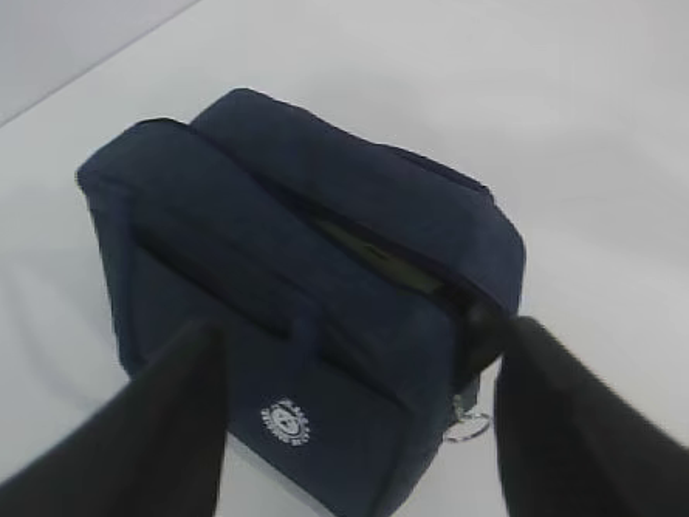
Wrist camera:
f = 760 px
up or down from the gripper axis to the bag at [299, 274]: Down
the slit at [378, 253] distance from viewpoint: 37.2 centimeters
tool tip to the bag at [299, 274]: 23.0 centimeters
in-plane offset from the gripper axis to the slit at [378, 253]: Right by 1.2 centimeters, then down by 9.8 centimeters
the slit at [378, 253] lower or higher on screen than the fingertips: Higher
